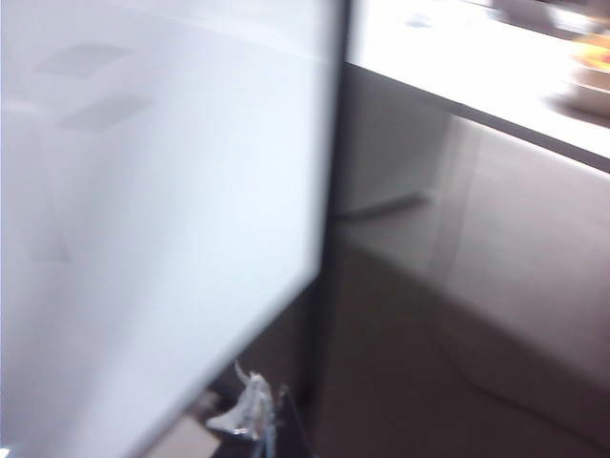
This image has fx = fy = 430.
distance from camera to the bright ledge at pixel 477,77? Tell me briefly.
Approximately 88.4 centimeters.
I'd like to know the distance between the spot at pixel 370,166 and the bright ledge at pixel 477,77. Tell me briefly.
Estimated: 70.9 centimeters.
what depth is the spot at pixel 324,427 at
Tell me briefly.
About 109.5 centimeters.
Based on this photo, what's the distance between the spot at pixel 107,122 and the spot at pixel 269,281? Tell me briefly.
Approximately 27.8 centimeters.
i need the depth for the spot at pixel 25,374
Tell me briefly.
Looks like 24.8 centimeters.
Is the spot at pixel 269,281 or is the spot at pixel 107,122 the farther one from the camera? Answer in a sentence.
The spot at pixel 269,281 lies farther out.
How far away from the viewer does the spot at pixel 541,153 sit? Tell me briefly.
214.8 centimeters, roughly.
